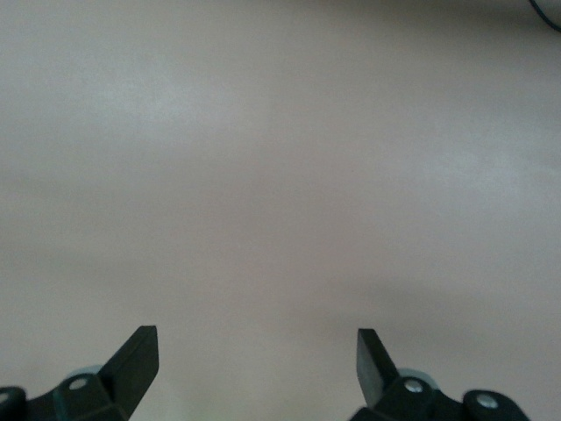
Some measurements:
1. At what distance from the camera does the surface at (x=391, y=262) appear in millimetres? Reply in plain English.
Its depth is about 605 millimetres.
2. Under 300 millimetres from the camera, the surface at (x=1, y=295)? Yes or no?
No.
3. Need depth of the surface at (x=315, y=137) from the camera. (Unit: millimetres) Reply in plain English.
584 millimetres.
